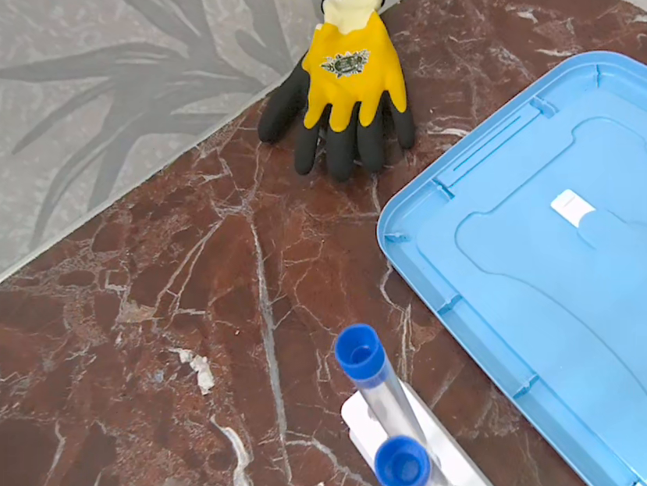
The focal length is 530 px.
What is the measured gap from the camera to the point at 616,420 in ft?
0.89

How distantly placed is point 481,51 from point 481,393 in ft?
1.02

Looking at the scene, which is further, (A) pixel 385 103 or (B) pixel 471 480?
(A) pixel 385 103

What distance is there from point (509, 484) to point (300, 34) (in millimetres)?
518

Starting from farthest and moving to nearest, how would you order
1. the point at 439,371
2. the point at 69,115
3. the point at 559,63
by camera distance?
1. the point at 69,115
2. the point at 559,63
3. the point at 439,371

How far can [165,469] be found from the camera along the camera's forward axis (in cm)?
37.1

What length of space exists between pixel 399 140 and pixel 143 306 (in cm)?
24.7

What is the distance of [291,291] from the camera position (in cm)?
41.5

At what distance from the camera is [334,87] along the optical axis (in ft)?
1.57

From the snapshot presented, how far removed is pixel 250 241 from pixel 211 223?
0.161 feet

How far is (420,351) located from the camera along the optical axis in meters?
0.35

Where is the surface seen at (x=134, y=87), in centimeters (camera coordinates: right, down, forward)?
(-18.5, -14.4, 59.4)

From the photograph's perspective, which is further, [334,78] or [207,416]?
[334,78]

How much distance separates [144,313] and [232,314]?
8.1 cm

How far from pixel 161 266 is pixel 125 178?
0.20 metres

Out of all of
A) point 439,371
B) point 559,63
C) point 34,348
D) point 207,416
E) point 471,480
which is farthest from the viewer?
point 34,348

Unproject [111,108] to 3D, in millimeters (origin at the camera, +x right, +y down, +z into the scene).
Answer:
(-208, -124, 596)

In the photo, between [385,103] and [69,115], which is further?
[69,115]

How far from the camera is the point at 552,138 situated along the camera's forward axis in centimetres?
39.4

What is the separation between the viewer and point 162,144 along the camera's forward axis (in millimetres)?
639

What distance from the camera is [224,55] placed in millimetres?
615

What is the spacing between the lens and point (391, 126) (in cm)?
46.9

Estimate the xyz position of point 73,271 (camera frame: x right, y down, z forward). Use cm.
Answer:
(-21.7, 2.7, 51.8)
